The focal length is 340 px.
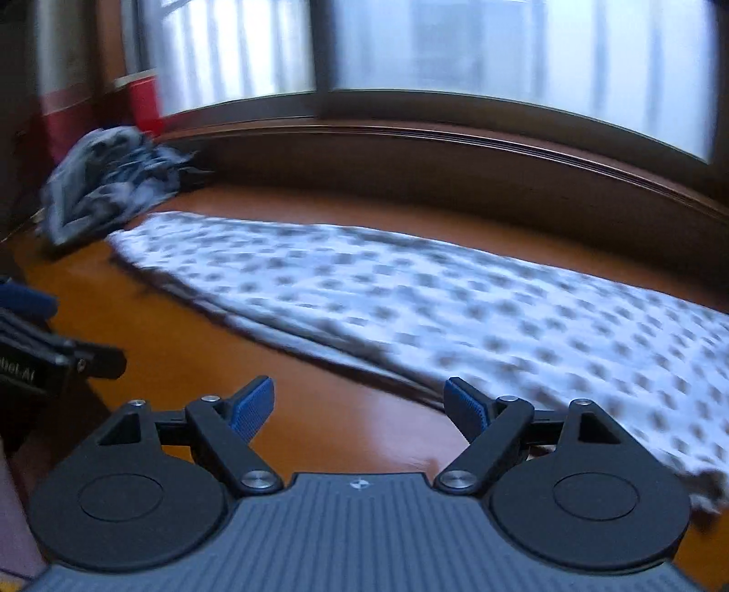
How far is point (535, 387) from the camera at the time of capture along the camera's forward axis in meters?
0.164

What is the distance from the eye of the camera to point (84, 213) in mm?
384

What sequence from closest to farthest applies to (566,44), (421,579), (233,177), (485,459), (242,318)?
1. (421,579)
2. (485,459)
3. (242,318)
4. (566,44)
5. (233,177)

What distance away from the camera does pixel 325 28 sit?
1.368 feet

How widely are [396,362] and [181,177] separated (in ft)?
1.758

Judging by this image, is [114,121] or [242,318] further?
[114,121]

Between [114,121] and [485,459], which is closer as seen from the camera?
[485,459]

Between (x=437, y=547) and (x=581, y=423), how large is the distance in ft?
0.193

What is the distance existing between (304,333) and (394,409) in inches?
3.00

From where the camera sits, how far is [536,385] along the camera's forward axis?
0.164 meters

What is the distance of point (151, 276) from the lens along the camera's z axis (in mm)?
276

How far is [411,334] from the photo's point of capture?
0.203 metres

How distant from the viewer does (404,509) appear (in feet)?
0.155

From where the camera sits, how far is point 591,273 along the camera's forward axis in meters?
0.274

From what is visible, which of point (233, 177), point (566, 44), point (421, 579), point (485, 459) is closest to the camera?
point (421, 579)

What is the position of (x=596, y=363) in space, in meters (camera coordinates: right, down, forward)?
(0.143, 0.039, 0.172)

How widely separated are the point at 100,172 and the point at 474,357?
68.2cm

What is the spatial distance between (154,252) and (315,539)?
1.173ft

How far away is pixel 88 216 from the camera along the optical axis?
0.390 m

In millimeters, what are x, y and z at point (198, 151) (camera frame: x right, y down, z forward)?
(-303, -270, 515)

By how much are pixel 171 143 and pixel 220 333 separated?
532 mm

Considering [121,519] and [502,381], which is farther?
[502,381]

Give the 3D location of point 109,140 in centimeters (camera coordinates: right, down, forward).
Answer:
(-49.3, -30.9, 45.5)
